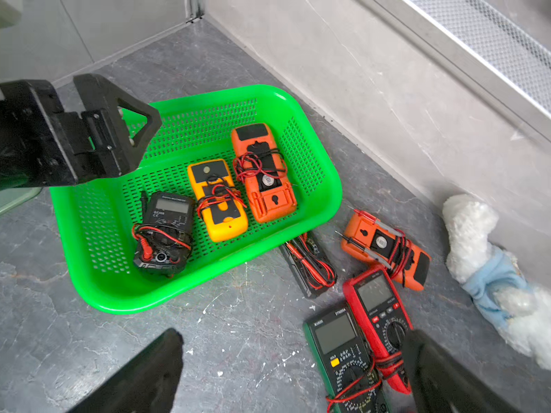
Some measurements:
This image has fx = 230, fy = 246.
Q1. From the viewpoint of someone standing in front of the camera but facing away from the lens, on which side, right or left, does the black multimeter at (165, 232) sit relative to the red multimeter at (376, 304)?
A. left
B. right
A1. A

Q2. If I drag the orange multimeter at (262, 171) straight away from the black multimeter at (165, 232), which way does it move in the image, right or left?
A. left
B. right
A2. B

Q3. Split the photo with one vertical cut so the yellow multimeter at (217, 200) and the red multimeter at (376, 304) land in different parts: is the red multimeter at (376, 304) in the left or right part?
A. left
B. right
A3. B

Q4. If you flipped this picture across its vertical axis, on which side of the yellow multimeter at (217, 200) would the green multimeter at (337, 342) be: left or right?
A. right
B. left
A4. B

